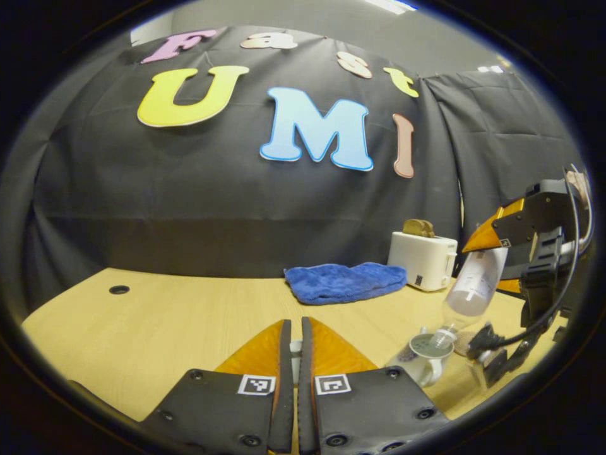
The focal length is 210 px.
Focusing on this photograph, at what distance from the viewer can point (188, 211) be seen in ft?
1.674

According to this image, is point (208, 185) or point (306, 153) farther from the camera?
point (306, 153)

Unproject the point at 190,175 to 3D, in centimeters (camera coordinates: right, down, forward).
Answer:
(-32.0, -17.3, 50.1)

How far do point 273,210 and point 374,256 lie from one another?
0.433 metres

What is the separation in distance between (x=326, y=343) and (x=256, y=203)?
52.5 cm

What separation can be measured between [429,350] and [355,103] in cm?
88.5

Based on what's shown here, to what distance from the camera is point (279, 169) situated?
58.8 centimetres

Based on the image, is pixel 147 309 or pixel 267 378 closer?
pixel 267 378

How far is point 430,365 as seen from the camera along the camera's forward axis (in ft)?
0.449

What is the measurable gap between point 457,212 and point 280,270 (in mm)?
953

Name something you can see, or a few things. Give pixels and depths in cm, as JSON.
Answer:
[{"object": "white toaster", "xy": [423, 259], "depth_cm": 54.8}, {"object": "blue cloth", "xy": [344, 282], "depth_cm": 56.0}]

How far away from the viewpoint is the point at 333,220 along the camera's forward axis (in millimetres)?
663

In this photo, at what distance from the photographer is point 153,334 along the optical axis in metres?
0.226

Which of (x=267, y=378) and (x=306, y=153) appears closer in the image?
(x=267, y=378)

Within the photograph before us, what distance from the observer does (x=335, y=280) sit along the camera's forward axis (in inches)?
22.57

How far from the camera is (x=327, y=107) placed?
24.63 inches

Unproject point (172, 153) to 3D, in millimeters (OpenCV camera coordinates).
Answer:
(-383, -256, 470)

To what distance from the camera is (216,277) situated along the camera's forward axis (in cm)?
56.5
